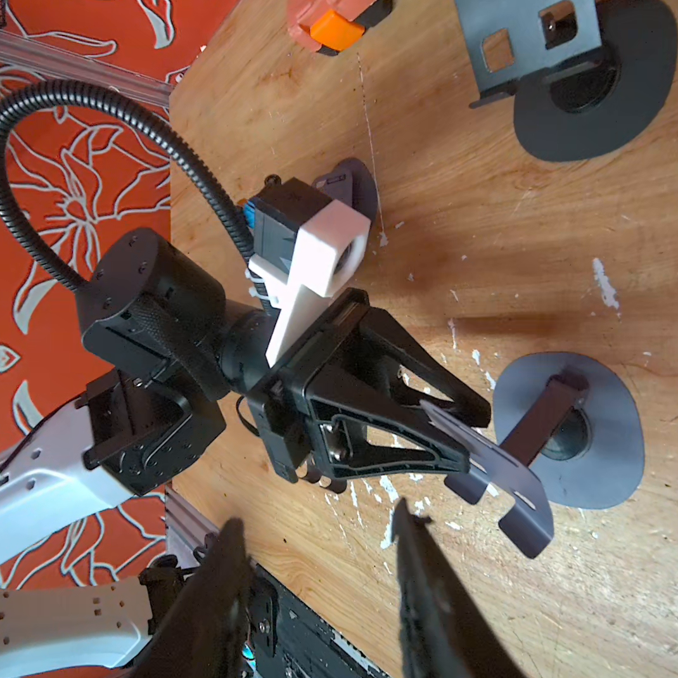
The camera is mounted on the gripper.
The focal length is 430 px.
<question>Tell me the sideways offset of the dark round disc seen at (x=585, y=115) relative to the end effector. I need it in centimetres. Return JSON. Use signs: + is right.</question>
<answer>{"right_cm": 15.0}</answer>
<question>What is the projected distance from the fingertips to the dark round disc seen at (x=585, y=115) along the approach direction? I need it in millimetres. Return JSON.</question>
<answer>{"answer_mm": 202}</answer>
